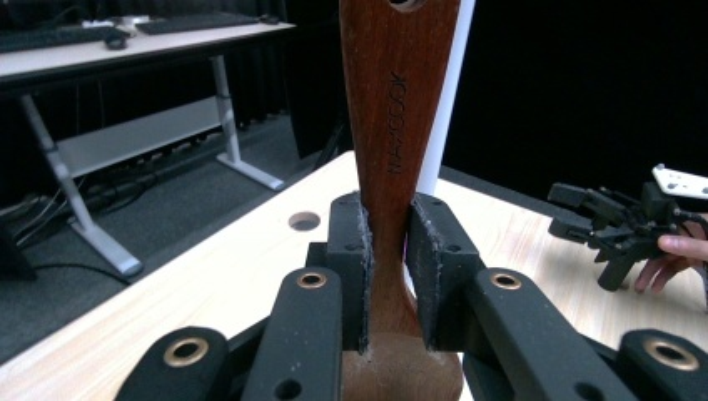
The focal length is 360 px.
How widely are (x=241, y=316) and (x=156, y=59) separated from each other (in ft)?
2.955

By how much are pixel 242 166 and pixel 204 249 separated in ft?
5.172

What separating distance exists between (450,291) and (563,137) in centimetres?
140.8

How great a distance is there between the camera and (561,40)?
114.3cm

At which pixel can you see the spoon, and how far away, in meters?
(396, 126), 0.082 meters

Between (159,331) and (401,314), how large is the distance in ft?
1.273

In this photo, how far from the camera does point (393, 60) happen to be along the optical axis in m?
0.075

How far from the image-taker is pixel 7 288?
4.255 feet

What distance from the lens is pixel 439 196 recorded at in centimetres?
64.3

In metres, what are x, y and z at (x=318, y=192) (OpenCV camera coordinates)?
(-0.064, -0.014, 0.642)

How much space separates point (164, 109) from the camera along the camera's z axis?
78.67 inches

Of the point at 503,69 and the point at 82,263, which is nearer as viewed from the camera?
the point at 503,69

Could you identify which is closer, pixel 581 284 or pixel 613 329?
pixel 613 329

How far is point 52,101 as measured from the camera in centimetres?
154.9

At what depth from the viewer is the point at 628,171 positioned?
1.174 metres

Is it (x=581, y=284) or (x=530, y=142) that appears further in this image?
(x=530, y=142)

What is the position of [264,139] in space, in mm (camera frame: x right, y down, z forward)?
(-593, -406, 2400)

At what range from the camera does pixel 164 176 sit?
196.6 cm
